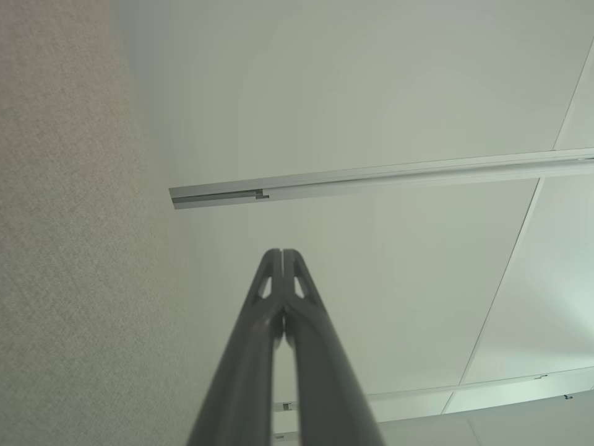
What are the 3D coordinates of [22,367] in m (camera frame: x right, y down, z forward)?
(-0.148, 0.078, 0.148)

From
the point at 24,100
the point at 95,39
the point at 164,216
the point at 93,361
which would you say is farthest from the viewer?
the point at 164,216

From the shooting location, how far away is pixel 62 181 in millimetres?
197

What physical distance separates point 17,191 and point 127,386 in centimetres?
17.9

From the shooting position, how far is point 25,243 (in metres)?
0.160

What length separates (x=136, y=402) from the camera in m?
0.254

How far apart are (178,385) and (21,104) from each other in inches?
12.88

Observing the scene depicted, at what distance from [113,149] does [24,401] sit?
20.4cm

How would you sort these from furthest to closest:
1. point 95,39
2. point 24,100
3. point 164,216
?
point 164,216 → point 95,39 → point 24,100

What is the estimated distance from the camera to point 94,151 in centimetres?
23.9

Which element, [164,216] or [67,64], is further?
[164,216]

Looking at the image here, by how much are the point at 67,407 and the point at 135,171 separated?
0.718 ft

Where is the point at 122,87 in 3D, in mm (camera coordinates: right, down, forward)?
(-177, -138, 300)

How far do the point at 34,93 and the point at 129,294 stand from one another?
168 millimetres

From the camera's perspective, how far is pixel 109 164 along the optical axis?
0.258 meters

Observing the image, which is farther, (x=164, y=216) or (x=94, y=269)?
(x=164, y=216)

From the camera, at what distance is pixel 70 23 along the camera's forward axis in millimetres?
225

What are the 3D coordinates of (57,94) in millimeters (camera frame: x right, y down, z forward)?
(-166, -90, 202)

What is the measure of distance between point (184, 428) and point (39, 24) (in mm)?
420

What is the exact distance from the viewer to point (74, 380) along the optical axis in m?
0.184

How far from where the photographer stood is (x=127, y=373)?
24.5cm

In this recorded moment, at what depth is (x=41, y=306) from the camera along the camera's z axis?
0.166 m
